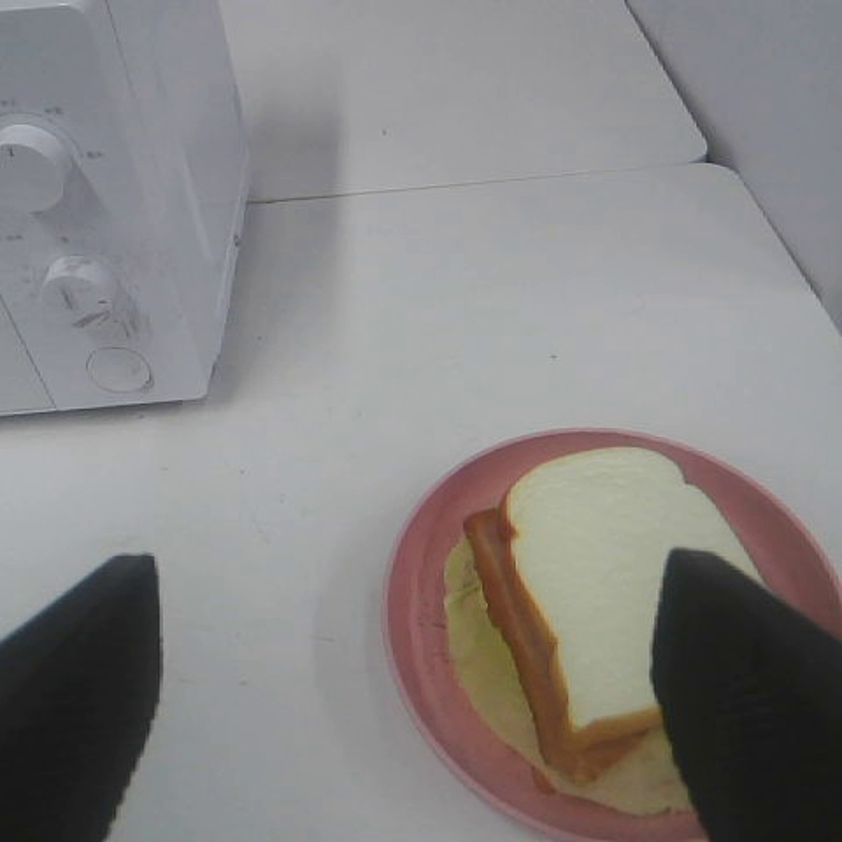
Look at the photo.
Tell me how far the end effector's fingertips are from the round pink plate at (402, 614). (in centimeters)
30.8
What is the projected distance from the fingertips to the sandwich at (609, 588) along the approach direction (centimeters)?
22.3
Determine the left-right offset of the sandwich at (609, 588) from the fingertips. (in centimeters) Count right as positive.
+9.3
